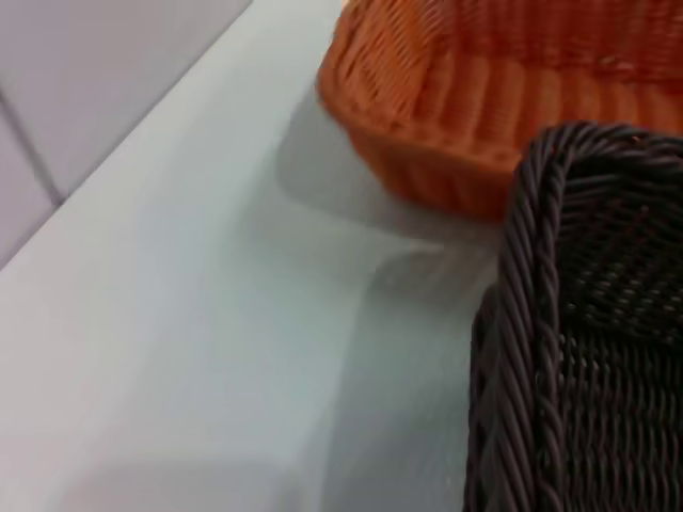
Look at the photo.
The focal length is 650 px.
Q: At what distance from the camera does the point at column 419, row 229 appear?
A: 0.394 metres, roughly.
Q: Guess how far the point at column 275, row 299 is from the lens.
A: Roughly 0.370 metres from the viewpoint.
Q: Tell me the distance between the camera and the point at column 456, row 223.
A: Roughly 0.396 metres from the viewpoint.
Q: What is the distance between the camera and the point at column 417, row 335?
A: Roughly 0.354 metres.
